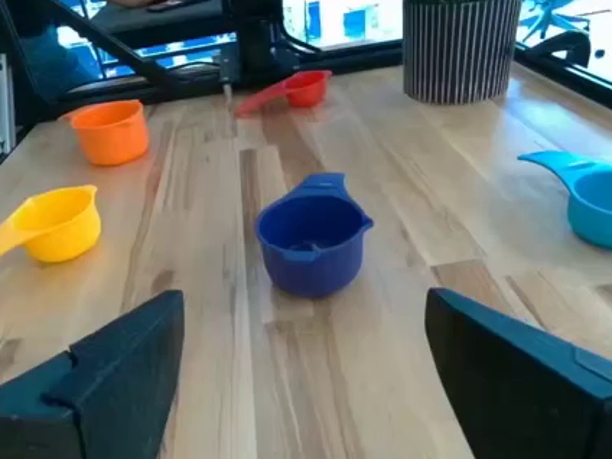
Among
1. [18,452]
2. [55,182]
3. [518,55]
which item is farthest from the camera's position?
[518,55]

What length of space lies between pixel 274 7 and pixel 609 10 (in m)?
3.964

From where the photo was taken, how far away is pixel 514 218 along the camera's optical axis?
0.389 m

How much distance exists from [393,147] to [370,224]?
217 mm

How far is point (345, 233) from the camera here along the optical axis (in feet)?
1.138

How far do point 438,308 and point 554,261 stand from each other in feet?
0.915

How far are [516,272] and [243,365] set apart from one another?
198 mm

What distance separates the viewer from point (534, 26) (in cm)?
338.9

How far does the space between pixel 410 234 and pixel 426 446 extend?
0.589ft

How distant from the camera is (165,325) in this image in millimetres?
87

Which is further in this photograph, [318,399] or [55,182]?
[55,182]

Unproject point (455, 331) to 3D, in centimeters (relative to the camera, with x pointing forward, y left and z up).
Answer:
(9.5, -2.9, -2.0)

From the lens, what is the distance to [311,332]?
30.5 centimetres

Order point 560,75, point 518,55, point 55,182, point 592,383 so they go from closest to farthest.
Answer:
point 592,383 < point 55,182 < point 560,75 < point 518,55

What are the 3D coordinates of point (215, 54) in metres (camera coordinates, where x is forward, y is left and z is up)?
(0.836, 0.165, 0.318)

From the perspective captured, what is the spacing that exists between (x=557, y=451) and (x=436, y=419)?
19.5cm

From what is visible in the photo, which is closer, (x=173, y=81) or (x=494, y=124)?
(x=494, y=124)

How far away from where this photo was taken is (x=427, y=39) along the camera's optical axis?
55.9 cm

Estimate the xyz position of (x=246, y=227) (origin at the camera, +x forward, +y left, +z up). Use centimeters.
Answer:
(41.1, 5.4, 0.2)

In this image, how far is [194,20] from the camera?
1.026 m

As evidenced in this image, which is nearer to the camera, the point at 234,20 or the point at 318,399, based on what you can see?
the point at 318,399

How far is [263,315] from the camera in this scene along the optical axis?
32.1 centimetres

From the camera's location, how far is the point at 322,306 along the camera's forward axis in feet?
1.063
